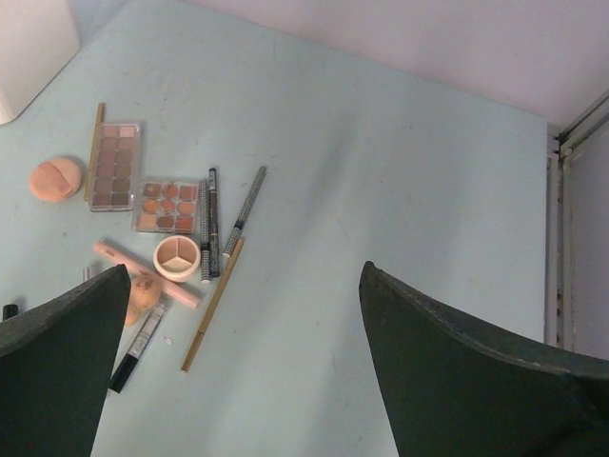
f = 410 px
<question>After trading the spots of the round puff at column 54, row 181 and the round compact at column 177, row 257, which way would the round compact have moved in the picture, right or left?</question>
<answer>left</answer>
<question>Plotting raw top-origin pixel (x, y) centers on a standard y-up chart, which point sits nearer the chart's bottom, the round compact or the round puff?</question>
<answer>the round puff</answer>
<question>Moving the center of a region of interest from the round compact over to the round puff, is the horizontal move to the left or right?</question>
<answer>left</answer>
